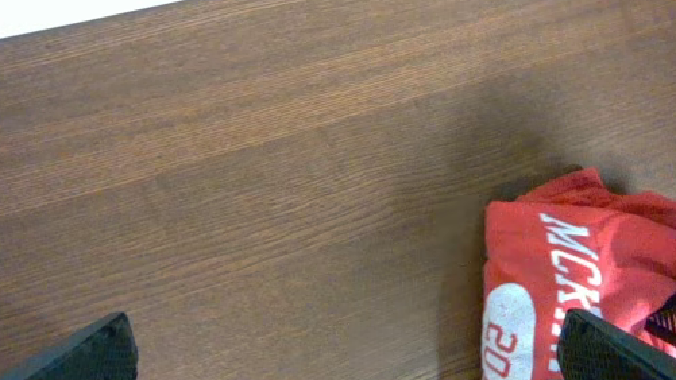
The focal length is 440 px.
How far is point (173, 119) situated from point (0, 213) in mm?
151

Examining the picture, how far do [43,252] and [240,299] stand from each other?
15.9 cm

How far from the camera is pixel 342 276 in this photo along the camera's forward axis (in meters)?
0.382

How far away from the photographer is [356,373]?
1.224ft

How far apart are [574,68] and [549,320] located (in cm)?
26.5

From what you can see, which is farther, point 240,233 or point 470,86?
point 470,86

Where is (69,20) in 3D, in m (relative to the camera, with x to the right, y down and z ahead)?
(-0.230, -0.145, 0.375)

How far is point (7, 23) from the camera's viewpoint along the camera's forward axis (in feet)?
1.164

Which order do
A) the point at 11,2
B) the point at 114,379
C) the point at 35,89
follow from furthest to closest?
1. the point at 35,89
2. the point at 11,2
3. the point at 114,379

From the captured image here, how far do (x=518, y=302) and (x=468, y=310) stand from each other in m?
0.055

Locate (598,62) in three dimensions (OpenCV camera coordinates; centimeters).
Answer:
(27.6, -13.5, 45.0)

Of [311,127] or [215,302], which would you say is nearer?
[215,302]

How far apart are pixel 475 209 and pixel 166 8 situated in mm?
336

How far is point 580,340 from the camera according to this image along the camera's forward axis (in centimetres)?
8.6

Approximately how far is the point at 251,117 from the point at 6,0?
199 millimetres

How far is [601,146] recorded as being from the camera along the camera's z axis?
0.437 meters

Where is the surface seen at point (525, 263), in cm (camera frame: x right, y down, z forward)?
(15.4, 6.0, 35.7)

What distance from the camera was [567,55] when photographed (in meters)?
0.446

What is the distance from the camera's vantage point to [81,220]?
1.178ft

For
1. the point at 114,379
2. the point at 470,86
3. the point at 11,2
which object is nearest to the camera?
the point at 114,379

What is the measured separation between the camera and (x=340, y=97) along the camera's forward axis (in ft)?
1.326

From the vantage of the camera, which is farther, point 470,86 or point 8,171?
point 470,86

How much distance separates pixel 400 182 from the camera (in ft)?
1.316
